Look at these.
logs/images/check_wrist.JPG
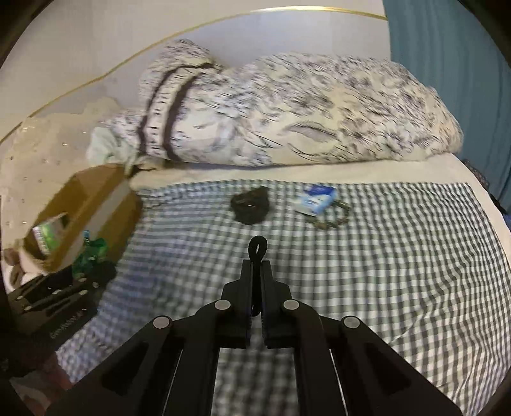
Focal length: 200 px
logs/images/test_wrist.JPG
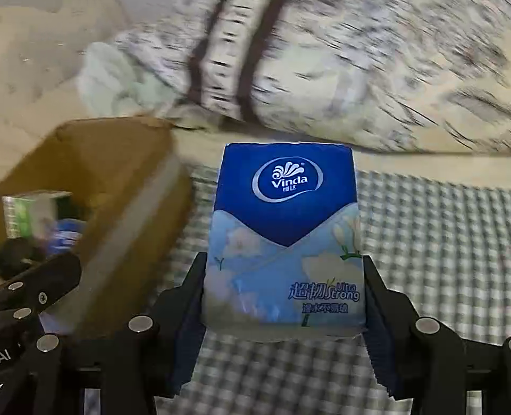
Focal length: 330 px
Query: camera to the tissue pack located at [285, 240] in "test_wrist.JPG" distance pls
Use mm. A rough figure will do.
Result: Approximately 104 mm
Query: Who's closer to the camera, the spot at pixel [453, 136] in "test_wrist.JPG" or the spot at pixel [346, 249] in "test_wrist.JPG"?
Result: The spot at pixel [346, 249] in "test_wrist.JPG"
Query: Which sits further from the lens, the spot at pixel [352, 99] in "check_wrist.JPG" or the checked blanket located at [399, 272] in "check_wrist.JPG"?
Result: The spot at pixel [352, 99] in "check_wrist.JPG"
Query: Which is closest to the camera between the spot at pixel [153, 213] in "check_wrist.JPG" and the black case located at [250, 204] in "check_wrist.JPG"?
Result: The black case located at [250, 204] in "check_wrist.JPG"
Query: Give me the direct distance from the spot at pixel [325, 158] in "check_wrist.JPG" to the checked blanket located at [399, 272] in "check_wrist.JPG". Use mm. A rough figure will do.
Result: Approximately 300 mm
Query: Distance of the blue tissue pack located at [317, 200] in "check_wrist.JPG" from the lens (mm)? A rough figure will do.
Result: Approximately 329 mm
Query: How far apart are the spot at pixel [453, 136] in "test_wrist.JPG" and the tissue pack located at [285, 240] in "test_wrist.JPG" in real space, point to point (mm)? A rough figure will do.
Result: Approximately 424 mm
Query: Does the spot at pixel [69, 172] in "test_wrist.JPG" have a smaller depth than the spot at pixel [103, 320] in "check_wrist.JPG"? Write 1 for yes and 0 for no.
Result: 0
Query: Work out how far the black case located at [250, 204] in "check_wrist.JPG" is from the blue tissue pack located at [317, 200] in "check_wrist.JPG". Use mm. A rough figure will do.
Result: Approximately 116 mm
